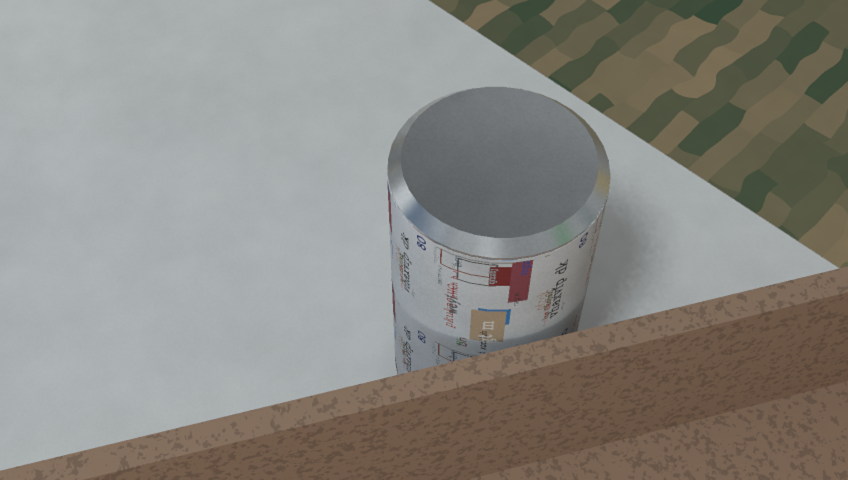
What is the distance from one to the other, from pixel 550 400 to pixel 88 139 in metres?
0.253

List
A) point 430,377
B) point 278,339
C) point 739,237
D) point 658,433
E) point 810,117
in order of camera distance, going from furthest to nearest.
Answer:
1. point 810,117
2. point 739,237
3. point 278,339
4. point 658,433
5. point 430,377

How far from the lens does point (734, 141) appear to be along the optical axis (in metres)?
1.426

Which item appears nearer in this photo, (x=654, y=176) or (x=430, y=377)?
(x=430, y=377)

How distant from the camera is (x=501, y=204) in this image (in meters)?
0.301

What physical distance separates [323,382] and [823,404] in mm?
188

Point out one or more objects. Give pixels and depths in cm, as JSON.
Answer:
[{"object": "can", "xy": [491, 223], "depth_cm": 29.7}]

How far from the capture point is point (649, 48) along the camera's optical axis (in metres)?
1.530

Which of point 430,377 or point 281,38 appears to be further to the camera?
point 281,38

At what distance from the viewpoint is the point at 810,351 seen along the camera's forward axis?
1.215ft

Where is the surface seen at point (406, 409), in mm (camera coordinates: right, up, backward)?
(-5, -51, -322)

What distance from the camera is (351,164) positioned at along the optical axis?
0.469m

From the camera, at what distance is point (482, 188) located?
0.305 m

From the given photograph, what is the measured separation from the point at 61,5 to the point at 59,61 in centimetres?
4.0

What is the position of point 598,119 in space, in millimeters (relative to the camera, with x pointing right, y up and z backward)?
(80, 55, -485)

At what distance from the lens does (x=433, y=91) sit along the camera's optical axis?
495 millimetres

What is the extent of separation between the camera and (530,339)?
0.335 m
